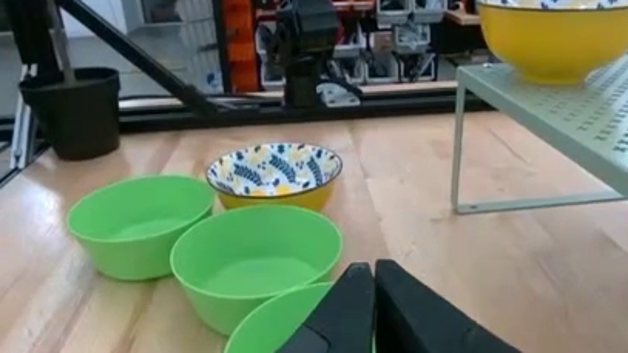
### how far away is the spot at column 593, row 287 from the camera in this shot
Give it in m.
0.359 m, roughly.

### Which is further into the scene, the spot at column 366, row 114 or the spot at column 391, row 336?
That would be the spot at column 366, row 114.

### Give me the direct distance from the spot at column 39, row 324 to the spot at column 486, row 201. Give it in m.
I'd say 0.397 m.

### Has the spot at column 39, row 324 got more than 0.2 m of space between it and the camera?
Yes

